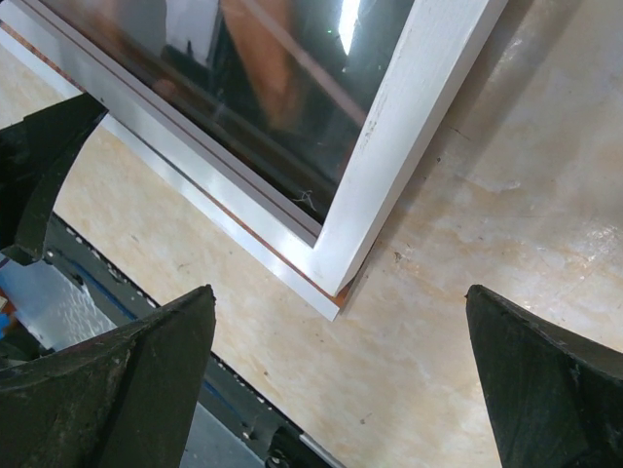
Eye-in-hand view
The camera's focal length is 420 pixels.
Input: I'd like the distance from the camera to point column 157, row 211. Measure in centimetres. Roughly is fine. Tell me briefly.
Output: The distance from the camera to point column 157, row 211 is 35 cm.
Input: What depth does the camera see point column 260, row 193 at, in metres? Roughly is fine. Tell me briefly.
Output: The z-distance from the camera to point column 260, row 193 is 0.25 m.
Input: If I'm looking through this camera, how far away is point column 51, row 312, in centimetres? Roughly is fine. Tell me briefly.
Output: Measured from the camera, point column 51, row 312 is 77 cm away.
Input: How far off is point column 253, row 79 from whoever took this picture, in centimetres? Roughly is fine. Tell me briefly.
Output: Point column 253, row 79 lies at roughly 21 cm from the camera.
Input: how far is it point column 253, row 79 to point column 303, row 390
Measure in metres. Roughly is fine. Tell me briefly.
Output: Straight-line distance, point column 253, row 79 to point column 303, row 390: 0.25 m.
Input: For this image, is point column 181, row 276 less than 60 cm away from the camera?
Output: Yes
